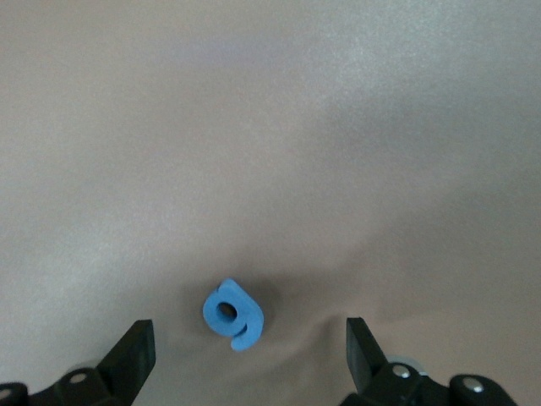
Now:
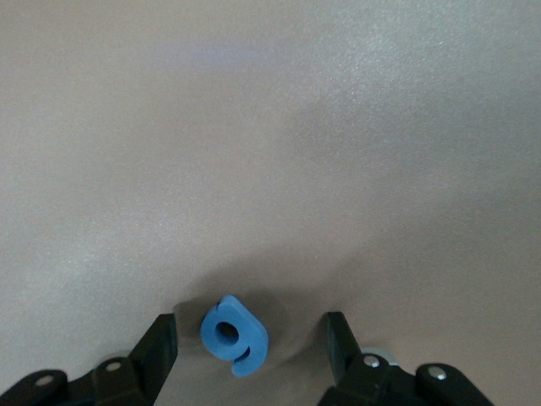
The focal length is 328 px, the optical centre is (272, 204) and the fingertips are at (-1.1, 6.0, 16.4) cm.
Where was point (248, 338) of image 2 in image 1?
[245, 316]
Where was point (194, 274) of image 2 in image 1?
[197, 260]
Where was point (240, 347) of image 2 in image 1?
[238, 324]
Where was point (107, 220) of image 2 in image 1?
[119, 212]
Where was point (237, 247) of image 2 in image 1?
[236, 236]
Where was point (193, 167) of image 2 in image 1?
[197, 165]
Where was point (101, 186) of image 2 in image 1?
[113, 181]
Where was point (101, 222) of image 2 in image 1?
[114, 214]
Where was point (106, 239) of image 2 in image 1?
[119, 230]
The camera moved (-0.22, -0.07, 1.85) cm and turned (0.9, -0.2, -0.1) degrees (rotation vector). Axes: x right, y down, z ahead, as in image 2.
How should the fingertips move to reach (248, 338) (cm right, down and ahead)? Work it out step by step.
Match in image 1: (245, 316)
Lens distortion: small
With the camera's turn undone = (245, 316) rotated by (-0.9, 0.2, 0.1) degrees = (246, 322)
Shift in y = 322 - 338 = -16 px
Pixels from centre = 322 - 204 = 118 px
Depth = (focal length * move down - pixels from centre * move ahead) / shift = (328 * (-0.07) - 118 * 1.85) / (-16) = (-22.96 - 218.3) / (-16) = -241.26 / (-16) = 15.1 cm
Right of the camera = (x - centre x) * depth / focal length = (248 - 272) * 15.1 / 328 = -1.1 cm
Down from the camera = (y - centre y) * depth / focal length = (338 - 204) * 15.1 / 328 = 6.2 cm
From the fingertips = (right, down, depth) - fingertips = (-1.1, 6.2, 15.1) - (-1.1, 6.0, 16.4) = (0.0, 0.2, -1.3) cm
Is that point where the fingertips would close? yes
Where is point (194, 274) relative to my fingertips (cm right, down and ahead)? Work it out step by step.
Match in image 1: (197, 260)
Lens distortion: small
With the camera's turn undone = (197, 260) rotated by (-0.9, 0.2, 0.1) degrees = (198, 265)
Shift in y = 265 - 274 = -9 px, too small to triangulate
Estimated depth ~ 15.4 cm
Right of the camera = (x - centre x) * depth / focal length = (194 - 272) * 15.4 / 328 = -3.7 cm
Down from the camera = (y - centre y) * depth / focal length = (274 - 204) * 15.4 / 328 = 3.3 cm
From the fingertips = (right, down, depth) - fingertips = (-3.7, 3.3, 15.4) - (-1.1, 6.0, 16.4) = (-2.6, -2.7, -1.0) cm
Is that point where the fingertips would close? no
